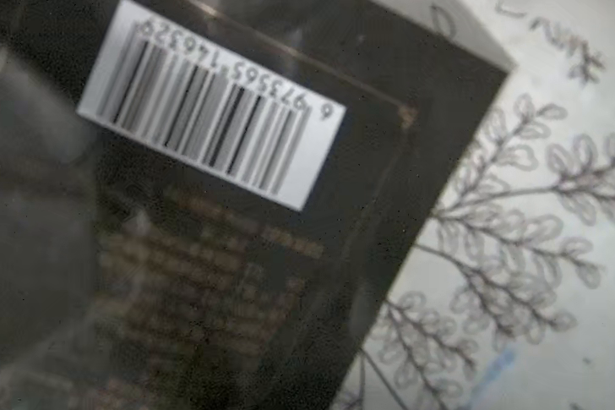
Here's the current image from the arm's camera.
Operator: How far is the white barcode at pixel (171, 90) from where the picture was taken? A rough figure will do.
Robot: It's roughly 3 in from the lens.
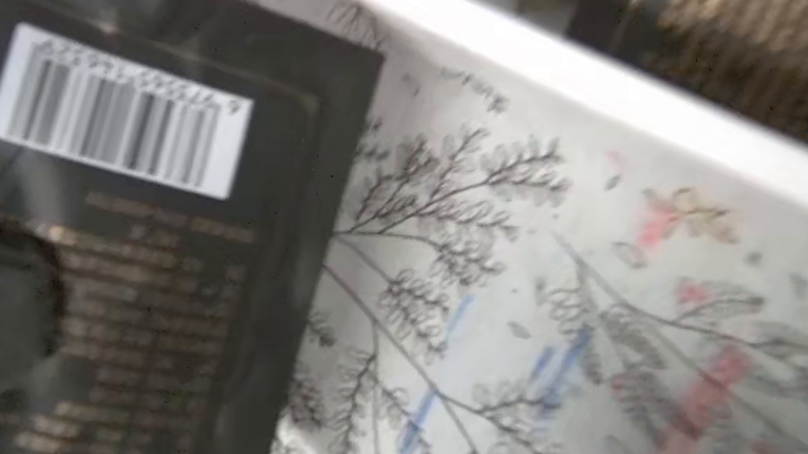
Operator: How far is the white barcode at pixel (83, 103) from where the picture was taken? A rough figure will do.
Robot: It's roughly 4 in from the lens.
